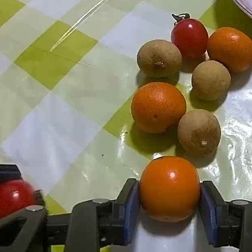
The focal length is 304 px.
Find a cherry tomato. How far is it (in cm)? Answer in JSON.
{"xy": [189, 37], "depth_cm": 19.4}
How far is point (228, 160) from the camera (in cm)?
17.1
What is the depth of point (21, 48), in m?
0.233
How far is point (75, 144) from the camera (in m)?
0.187
